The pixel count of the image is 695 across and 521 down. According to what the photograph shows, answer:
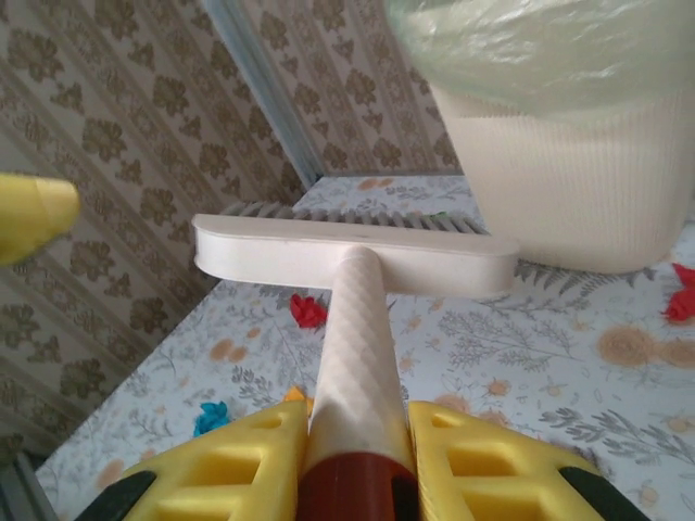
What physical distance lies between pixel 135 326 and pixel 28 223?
570 millimetres

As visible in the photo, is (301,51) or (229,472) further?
(301,51)

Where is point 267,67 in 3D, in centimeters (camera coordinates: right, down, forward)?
(-16.6, -38.4, 84.2)

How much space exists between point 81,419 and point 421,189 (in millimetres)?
688

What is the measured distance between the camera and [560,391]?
1.238 feet

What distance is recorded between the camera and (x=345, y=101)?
31.44 inches

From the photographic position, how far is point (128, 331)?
0.739m

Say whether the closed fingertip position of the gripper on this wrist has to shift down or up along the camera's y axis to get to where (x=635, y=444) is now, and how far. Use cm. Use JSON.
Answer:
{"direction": "down", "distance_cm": 10.7}

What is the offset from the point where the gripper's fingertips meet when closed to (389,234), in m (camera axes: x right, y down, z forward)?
(0.016, -0.047, 0.098)

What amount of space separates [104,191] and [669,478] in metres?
0.785

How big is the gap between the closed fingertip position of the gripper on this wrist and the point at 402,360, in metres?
0.394

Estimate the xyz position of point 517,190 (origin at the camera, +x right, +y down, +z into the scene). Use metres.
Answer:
(0.173, -0.072, 0.438)

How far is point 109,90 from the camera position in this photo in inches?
26.48

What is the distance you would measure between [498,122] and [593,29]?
11.4cm

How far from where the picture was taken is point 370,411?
8.5 cm

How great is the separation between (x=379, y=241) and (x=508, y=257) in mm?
59

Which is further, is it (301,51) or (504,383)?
(301,51)

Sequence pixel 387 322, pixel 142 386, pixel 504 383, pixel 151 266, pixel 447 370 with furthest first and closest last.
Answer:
pixel 151 266 → pixel 142 386 → pixel 447 370 → pixel 504 383 → pixel 387 322

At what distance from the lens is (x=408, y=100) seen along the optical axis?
71.7 centimetres

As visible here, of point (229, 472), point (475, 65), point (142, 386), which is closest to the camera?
point (229, 472)

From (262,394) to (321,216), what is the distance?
37.3 cm

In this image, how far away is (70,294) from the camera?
66.6cm

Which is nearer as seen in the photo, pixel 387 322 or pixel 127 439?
pixel 387 322

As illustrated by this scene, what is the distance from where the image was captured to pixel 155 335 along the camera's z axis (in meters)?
0.775

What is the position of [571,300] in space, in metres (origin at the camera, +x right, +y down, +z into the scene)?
(0.232, 0.042, 0.443)

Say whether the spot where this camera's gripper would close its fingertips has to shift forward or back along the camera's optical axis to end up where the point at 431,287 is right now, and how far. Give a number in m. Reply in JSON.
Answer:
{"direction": "forward", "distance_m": 0.098}

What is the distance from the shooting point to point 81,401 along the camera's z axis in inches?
27.38
